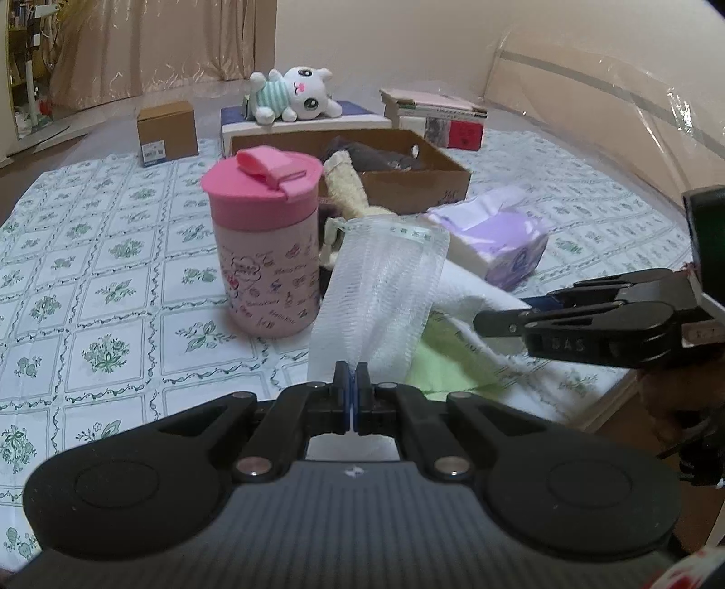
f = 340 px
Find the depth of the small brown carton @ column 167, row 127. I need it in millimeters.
545 mm
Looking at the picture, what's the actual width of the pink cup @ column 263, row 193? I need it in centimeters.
7.7 cm
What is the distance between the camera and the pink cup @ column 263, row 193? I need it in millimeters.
203 mm
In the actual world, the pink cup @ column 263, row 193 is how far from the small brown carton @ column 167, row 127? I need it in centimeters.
52.9 cm
